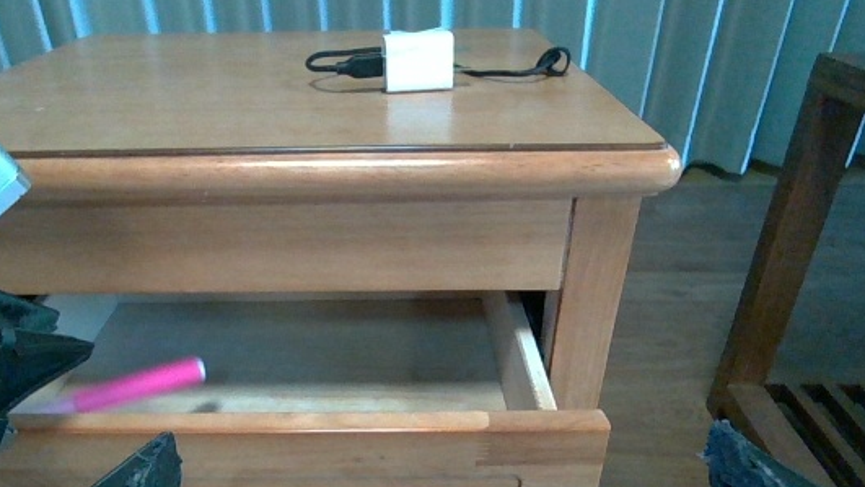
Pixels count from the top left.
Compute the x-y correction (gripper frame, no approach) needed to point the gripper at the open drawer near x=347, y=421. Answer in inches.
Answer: 1.0 to the left, then 5.2 down
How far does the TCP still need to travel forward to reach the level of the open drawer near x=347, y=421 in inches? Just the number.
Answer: 6.4
